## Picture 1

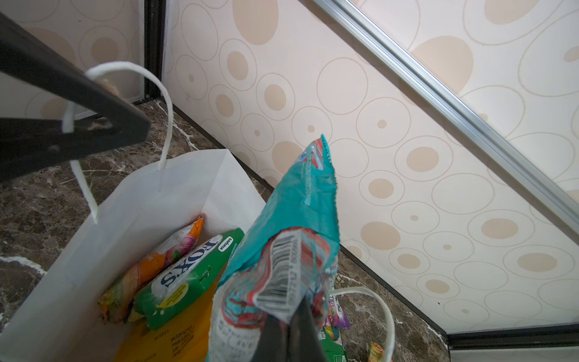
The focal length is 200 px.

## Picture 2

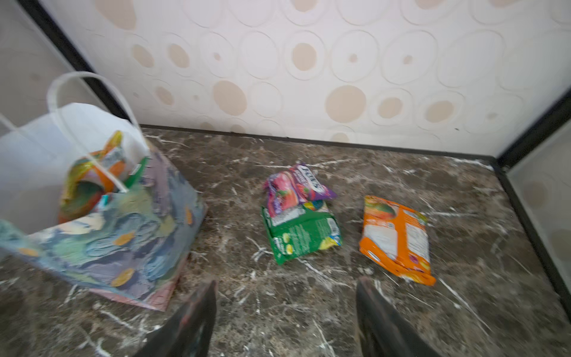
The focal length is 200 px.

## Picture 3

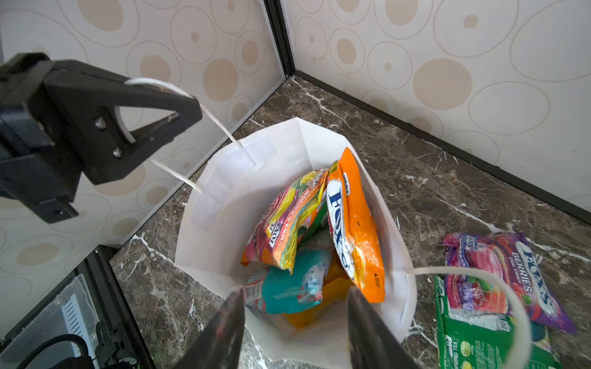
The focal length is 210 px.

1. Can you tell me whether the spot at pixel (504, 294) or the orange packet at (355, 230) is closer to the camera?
the orange packet at (355, 230)
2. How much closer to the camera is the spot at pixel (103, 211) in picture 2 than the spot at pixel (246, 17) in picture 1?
21.6cm
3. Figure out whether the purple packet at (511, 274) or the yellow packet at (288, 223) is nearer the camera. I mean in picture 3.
the yellow packet
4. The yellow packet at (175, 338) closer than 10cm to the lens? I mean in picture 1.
no
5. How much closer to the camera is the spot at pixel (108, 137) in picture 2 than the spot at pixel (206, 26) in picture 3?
15.0cm
